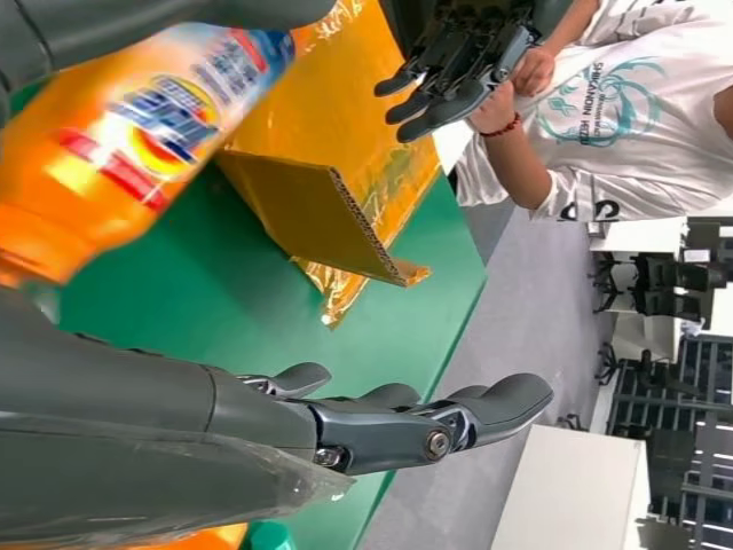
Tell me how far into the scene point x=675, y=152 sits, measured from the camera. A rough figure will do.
38 inches

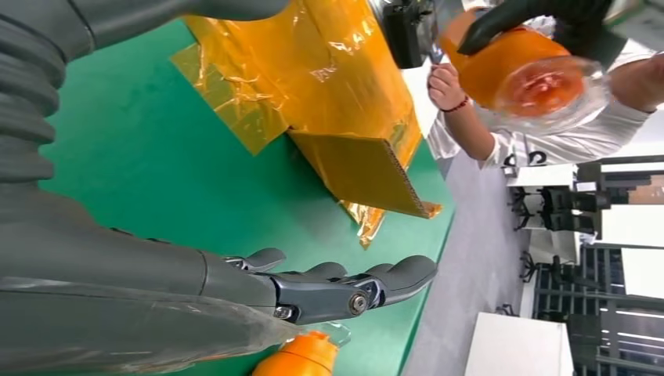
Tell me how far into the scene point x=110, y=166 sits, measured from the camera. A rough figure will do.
9 inches

